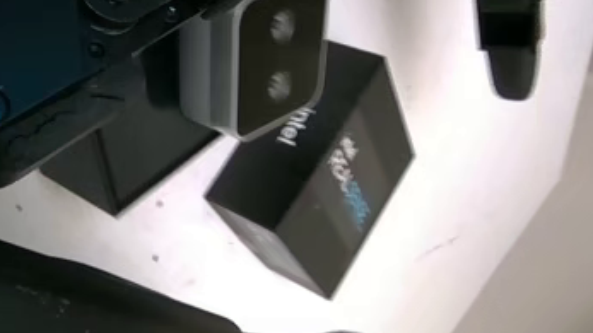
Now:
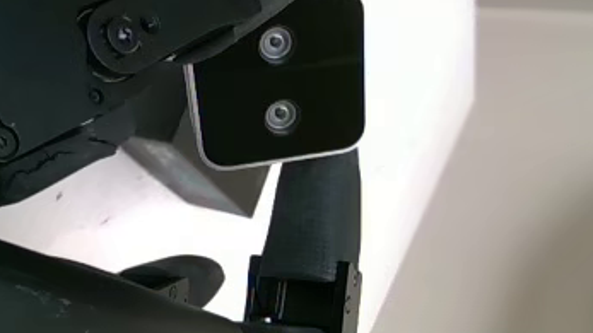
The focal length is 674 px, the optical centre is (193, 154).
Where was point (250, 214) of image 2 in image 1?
[329, 295]
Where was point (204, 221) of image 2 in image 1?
[278, 286]
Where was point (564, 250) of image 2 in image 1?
out of view
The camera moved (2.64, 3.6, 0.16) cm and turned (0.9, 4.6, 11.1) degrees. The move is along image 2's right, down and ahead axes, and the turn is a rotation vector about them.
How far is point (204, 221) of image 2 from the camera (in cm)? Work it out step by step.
Match in image 1: (278, 286)
Lens distortion: small
Without the rotation = (278, 286) rotated by (-0.9, -4.6, -11.1) degrees = (249, 282)
Shift in y = 282 − 221 = 61 px
Pixels from centre = 282 − 154 = 128 px
Depth = (focal length × move down − pixels from centre × move ahead) / shift = (674 × 3.6 − 128 × 0.16) / 61 = (2426.4 − 20.48) / 61 = 2405.92 / 61 = 39.4 cm
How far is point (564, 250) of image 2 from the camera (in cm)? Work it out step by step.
Match in image 1: out of view, so can't triangulate
Estimated depth ≈ 99.6 cm
